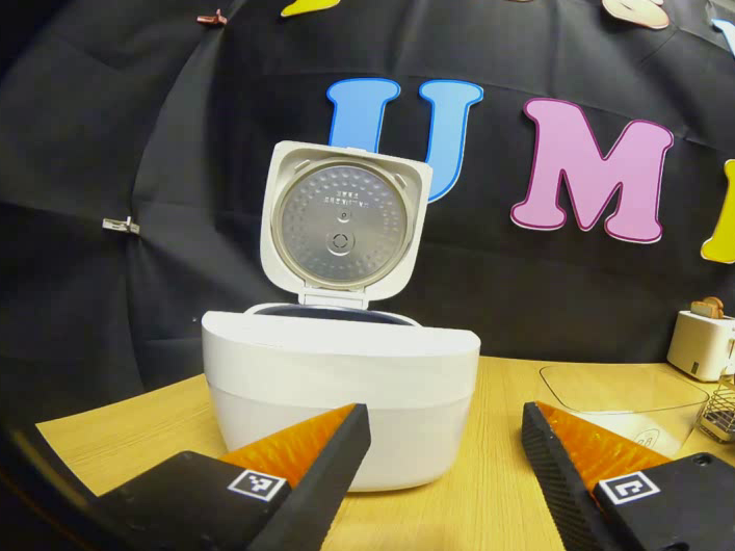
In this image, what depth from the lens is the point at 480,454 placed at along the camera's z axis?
13.23 inches

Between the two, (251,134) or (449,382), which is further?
(251,134)

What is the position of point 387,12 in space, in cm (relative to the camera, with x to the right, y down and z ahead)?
(-0.8, -68.4, 54.9)

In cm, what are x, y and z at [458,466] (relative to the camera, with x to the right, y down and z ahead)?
(8.8, 25.0, 31.4)

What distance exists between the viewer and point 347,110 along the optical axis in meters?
0.615

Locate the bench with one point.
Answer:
(461,530)

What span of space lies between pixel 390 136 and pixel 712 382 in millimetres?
999

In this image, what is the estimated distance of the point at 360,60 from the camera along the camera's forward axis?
58.8 centimetres

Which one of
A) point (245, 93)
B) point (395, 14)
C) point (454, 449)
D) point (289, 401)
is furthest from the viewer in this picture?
point (245, 93)

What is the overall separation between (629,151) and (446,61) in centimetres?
43.9

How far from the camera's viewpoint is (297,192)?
0.450 meters

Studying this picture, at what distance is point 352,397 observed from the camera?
0.214 meters

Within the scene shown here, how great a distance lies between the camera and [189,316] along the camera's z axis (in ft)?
2.469

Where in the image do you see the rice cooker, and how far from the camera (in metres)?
(341,395), 0.212 metres

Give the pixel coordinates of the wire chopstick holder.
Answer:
(733, 411)

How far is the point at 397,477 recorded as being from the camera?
23.5 cm

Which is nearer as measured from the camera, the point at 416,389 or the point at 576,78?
the point at 416,389

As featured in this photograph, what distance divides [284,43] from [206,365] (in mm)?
817

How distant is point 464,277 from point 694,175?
60.7 cm

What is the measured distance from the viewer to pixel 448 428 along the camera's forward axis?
0.786 ft
